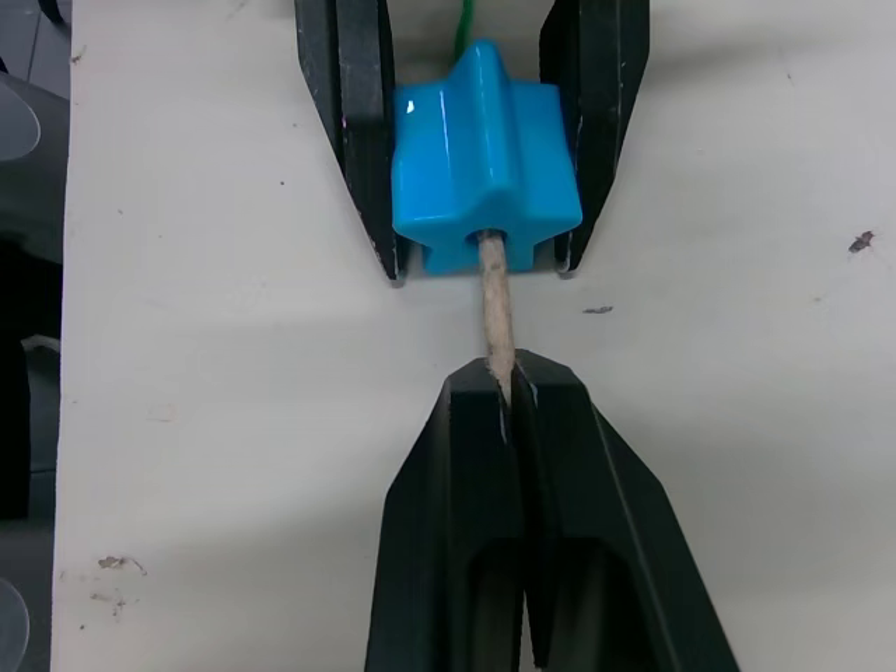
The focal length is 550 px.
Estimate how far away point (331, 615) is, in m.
0.088
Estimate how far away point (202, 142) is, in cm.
12.1
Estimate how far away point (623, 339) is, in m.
0.107
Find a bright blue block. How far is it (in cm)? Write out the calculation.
Pixel: (480, 161)
Edge pixels: (481, 42), (488, 228)
Apparent span = √((488 − 481)² + (228 − 42)²) = 186 px
True span ≈ 3.3 cm
Depth = focal length × true span / apparent span = 550 × 3.3 / 186 = 9.8 cm
